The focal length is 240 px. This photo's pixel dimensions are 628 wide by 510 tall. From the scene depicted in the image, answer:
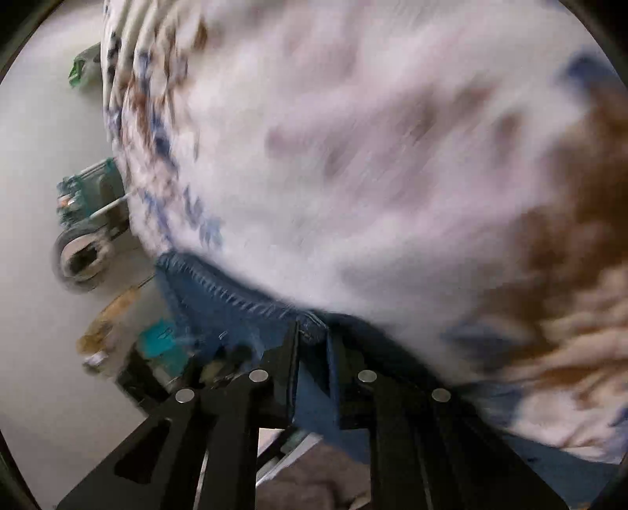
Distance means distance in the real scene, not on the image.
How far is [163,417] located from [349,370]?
68mm

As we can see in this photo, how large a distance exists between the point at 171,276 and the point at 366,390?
0.260 m

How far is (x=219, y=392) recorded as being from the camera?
67mm

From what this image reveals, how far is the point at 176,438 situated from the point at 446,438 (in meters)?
0.074

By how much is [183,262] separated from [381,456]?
9.30 inches

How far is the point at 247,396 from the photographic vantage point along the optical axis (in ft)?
0.216

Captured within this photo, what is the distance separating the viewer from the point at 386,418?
0.056m

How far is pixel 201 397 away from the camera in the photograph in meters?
0.066

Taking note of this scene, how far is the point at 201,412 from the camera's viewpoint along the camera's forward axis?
61 millimetres

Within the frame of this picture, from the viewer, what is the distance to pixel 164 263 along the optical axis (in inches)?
10.33

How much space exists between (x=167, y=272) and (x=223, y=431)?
262mm

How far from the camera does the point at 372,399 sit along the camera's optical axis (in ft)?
0.218

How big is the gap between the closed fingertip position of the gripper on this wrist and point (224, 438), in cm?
8.5

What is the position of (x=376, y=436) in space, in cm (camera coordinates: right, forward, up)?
(1.7, 5.1, -4.5)

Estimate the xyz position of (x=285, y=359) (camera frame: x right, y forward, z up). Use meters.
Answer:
(-0.011, 0.090, -0.037)

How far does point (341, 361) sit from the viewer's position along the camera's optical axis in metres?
0.091

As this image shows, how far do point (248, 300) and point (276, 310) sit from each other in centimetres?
2.8

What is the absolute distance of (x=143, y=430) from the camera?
45 mm

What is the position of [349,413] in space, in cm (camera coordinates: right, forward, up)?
(1.1, 6.1, -4.4)

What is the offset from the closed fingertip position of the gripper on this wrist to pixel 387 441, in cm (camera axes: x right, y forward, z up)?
(1.8, -8.2, -0.8)
